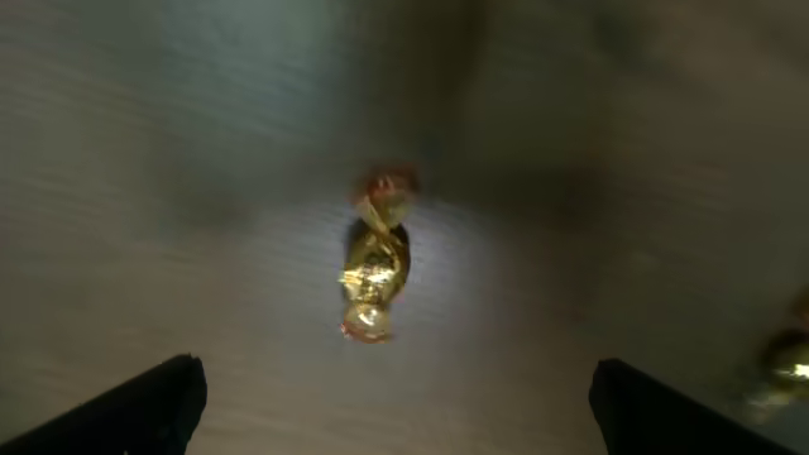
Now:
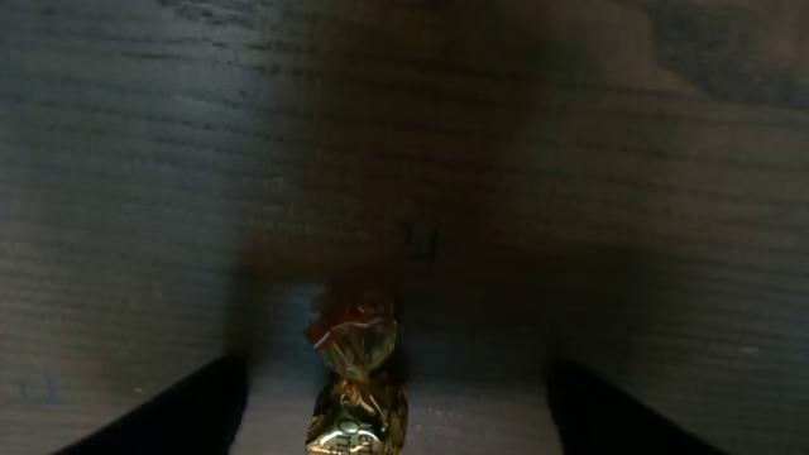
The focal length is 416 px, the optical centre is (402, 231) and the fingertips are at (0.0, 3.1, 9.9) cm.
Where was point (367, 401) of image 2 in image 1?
[386, 245]
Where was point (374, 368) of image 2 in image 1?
[393, 226]
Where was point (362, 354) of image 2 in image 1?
[388, 215]
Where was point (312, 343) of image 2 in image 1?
[353, 206]
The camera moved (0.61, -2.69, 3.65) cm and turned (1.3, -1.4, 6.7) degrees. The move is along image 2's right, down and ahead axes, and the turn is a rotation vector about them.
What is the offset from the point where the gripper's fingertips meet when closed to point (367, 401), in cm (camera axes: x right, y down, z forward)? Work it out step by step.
In image 1: (386, 245)
Lens distortion: small
With the camera's turn undone = (386, 245) rotated by (-1.3, 1.4, -6.7) degrees = (398, 256)
Disparity in y = 256 - 401 = -145 px
Pixels from centre = 256 - 231 = 25 px
Depth = (focal length · move down - pixels from centre · move ahead) / disparity = (416 · (-2.69) - 25 · 3.65) / (-145) = (-1119.04 - 91.25) / (-145) = -1210.29 / (-145) = 8.3 cm
Right of the camera = (x - centre x) · depth / focal length = (367 - 402) · 8.3 / 416 = -0.7 cm
Down from the camera = (y - centre y) · depth / focal length = (401 - 231) · 8.3 / 416 = 3.4 cm
Offset = (right, down, depth) - fingertips = (-0.7, 3.4, 8.3) - (0.0, 3.1, 9.9) = (-0.7, 0.3, -1.6) cm
Would closing now pinch that exact spot? yes
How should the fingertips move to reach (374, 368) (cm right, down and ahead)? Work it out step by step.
In image 1: (393, 226)
Lens distortion: small
With the camera's turn undone = (393, 226) rotated by (-1.3, 1.4, -6.7) degrees = (403, 236)
Disparity in y = 236 - 368 = -132 px
Pixels from centre = 236 - 231 = 5 px
Depth = (focal length · move down - pixels from centre · move ahead) / disparity = (416 · (-2.69) - 5 · 3.65) / (-132) = (-1119.04 - 18.25) / (-132) = -1137.29 / (-132) = 8.6 cm
Right of the camera = (x - centre x) · depth / focal length = (374 - 402) · 8.6 / 416 = -0.6 cm
Down from the camera = (y - centre y) · depth / focal length = (368 - 231) · 8.6 / 416 = 2.8 cm
Offset = (right, down, depth) - fingertips = (-0.6, 2.8, 8.6) - (0.0, 3.1, 9.9) = (-0.6, -0.3, -1.3) cm
Would closing now pinch that exact spot? yes
